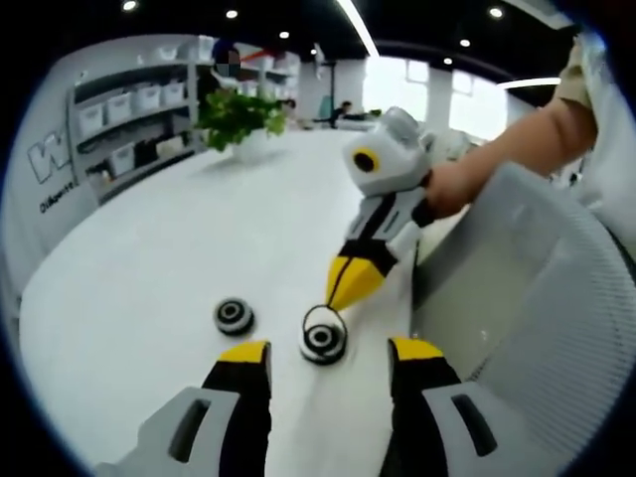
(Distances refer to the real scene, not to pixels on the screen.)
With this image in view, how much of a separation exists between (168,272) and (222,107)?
654 millimetres

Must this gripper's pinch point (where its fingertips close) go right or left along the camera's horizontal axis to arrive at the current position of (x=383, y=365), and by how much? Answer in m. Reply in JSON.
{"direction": "right", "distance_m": 0.051}

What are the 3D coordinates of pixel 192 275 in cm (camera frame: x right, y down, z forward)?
(-18.9, 4.5, 25.6)

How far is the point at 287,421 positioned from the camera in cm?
12.5

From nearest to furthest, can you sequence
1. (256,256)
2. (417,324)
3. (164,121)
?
1. (417,324)
2. (256,256)
3. (164,121)

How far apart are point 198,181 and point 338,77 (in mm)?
5066

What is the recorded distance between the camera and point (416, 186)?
17.9cm

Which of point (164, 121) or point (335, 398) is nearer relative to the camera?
point (335, 398)

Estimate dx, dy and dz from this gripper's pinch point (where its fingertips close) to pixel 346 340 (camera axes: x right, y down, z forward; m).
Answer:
(0.017, 0.034, 0.072)

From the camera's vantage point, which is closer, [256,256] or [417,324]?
[417,324]

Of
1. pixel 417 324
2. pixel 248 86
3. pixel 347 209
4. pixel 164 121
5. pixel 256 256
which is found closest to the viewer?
pixel 417 324

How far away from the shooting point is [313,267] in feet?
0.907

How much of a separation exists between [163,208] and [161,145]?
199.0cm

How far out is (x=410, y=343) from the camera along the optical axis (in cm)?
9.4

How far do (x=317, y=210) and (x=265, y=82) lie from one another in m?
3.677

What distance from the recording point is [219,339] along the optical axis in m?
0.184

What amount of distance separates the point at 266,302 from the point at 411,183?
0.647 ft

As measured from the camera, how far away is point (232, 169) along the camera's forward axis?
2.197ft

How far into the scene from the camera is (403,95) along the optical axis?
12.206ft

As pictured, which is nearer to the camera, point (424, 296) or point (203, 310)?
point (203, 310)

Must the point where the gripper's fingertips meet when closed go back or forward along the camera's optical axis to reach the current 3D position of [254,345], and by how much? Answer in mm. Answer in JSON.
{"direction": "back", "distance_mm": 18}

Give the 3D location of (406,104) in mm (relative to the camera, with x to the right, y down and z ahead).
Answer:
(1868, -3179, 3810)

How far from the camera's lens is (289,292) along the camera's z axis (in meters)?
0.242

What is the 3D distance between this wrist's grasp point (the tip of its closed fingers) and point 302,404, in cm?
8.3

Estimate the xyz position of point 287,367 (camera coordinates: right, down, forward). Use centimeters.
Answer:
(-3.4, 11.3, 16.8)

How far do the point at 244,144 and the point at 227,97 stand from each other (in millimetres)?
214

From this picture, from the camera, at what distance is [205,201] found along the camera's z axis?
0.458m
